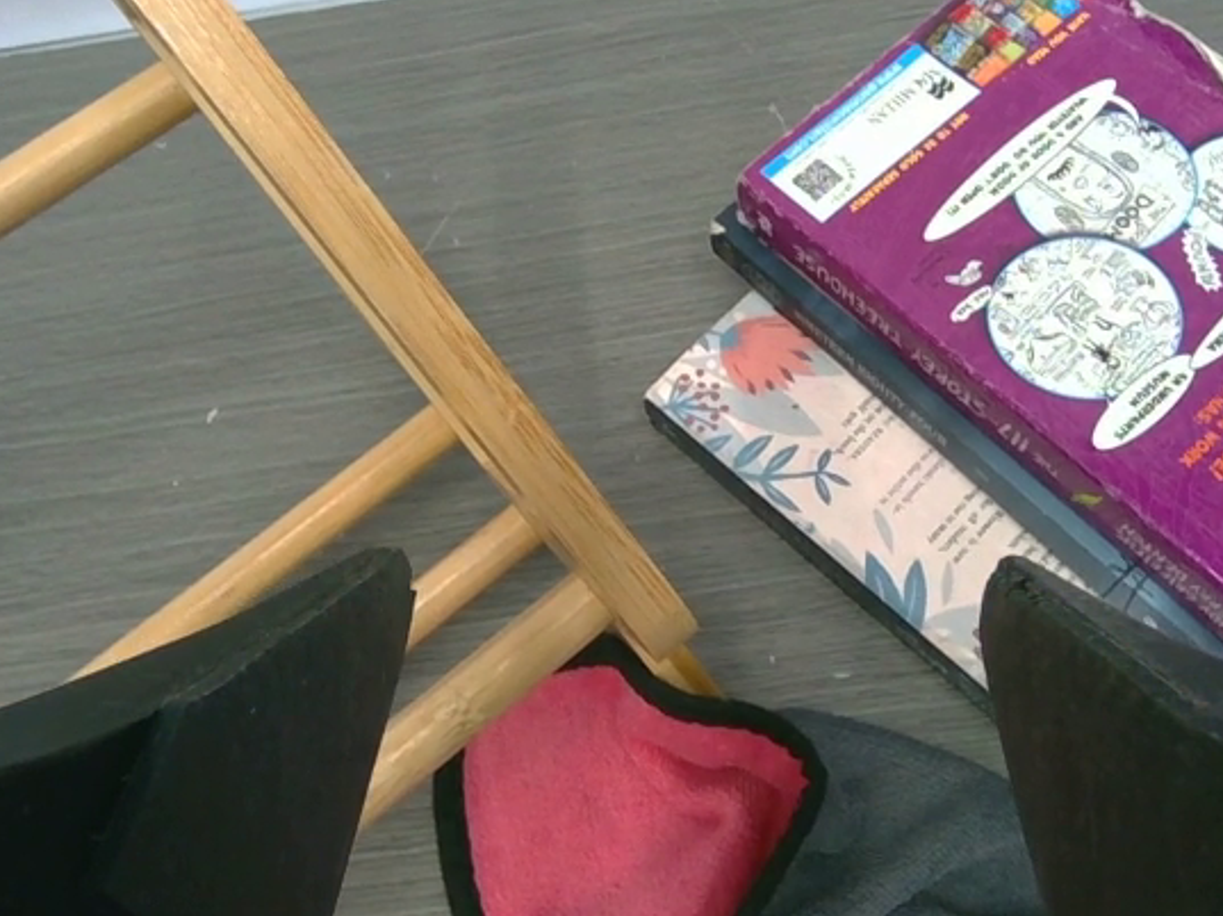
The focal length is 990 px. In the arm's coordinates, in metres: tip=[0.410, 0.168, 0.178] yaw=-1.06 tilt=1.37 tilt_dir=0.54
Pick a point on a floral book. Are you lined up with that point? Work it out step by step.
Floral book: pixel (825, 468)
Going straight down, the gripper lands at: (750, 736)
Gap right in the picture: about 0.024 m
Gap up in the picture: about 0.085 m
Picture right, in the arm's axes = (cos(yaw), sin(yaw)) = (cos(-1.06), sin(-1.06)) = (0.489, -0.872)
Picture up, in the arm's axes = (-sin(yaw), cos(yaw)) = (0.872, 0.489)
Move = gap right * picture right + gap up * picture up = 0.024 * (0.489, -0.872) + 0.085 * (0.872, 0.489) = (0.086, 0.021) m
Target = tip + move = (0.410, 0.168) + (0.086, 0.021) = (0.496, 0.189) m
Distance to move = sqrt(0.086^2 + 0.021^2) = 0.089 m
Lined up (within 0.02 m)? 0.089 >= 0.02, so no
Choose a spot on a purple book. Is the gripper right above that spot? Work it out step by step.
Purple book: pixel (1167, 283)
Going straight down, the gripper lands at: (750, 736)
Gap right in the picture: about 0.118 m
Gap up in the picture: about 0.113 m
Picture right, in the arm's axes = (cos(yaw), sin(yaw)) = (cos(-1.06), sin(-1.06)) = (0.489, -0.872)
Picture up, in the arm's axes = (-sin(yaw), cos(yaw)) = (0.872, 0.489)
Move = gap right * picture right + gap up * picture up = 0.118 * (0.489, -0.872) + 0.113 * (0.872, 0.489) = (0.156, -0.048) m
Target = tip + move = (0.410, 0.168) + (0.156, -0.048) = (0.566, 0.120) m
Distance to move = sqrt(0.156^2 + (-0.048)^2) = 0.163 m
Lined up (within 0.02 m)? 0.163 >= 0.02, so no
